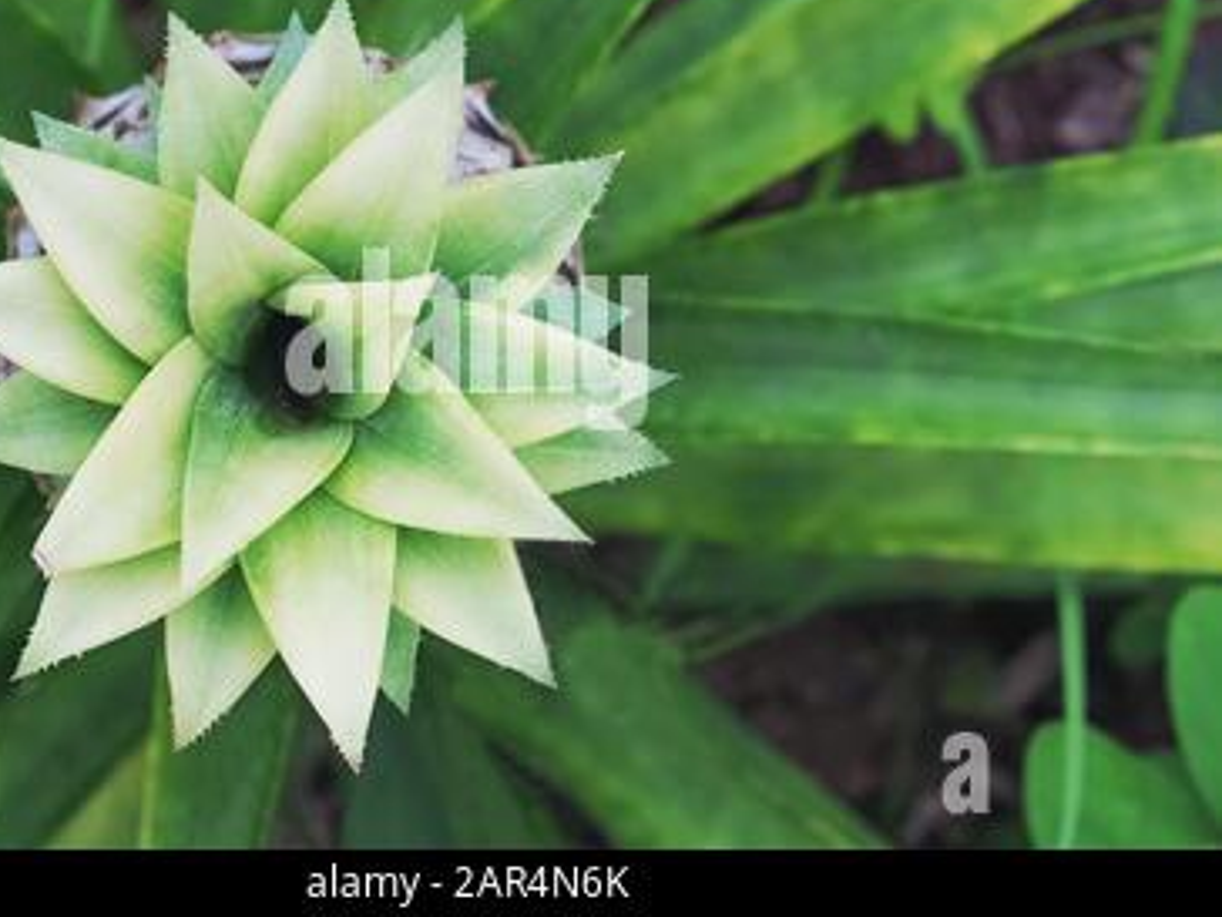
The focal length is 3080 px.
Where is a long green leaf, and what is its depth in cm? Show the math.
Pixel: (649, 747)
Edge pixels: (444, 660), (874, 844)
Apparent size = √((874 - 444)² + (844 - 660)²) = 468 px
Physical size ≈ 10.8 cm
Depth = focal length · physical size / apparent size = 3080 · 10.8 / 468 = 71.1 cm
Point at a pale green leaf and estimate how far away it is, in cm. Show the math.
Pixel: (327, 609)
Edge pixels: (310, 498), (354, 767)
Apparent size = √((354 - 310)² + (767 - 498)²) = 273 px
Physical size ≈ 4.6 cm
Depth = focal length · physical size / apparent size = 3080 · 4.6 / 273 = 51.9 cm
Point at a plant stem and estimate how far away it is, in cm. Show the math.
Pixel: (1072, 707)
Edge pixels: (1072, 576), (1072, 848)
Apparent size = 848 - 576 = 272 px
Physical size ≈ 6.6 cm
Depth = focal length · physical size / apparent size = 3080 · 6.6 / 272 = 74.7 cm
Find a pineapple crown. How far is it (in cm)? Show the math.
Pixel: (297, 381)
Edge pixels: (182, 25), (357, 764)
Apparent size = √((357 - 182)² + (764 - 25)²) = 759 px
Physical size ≈ 12.8 cm
Depth = focal length · physical size / apparent size = 3080 · 12.8 / 759 = 51.9 cm
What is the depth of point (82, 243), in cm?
50.8
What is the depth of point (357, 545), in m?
0.522
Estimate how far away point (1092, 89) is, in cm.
93.8
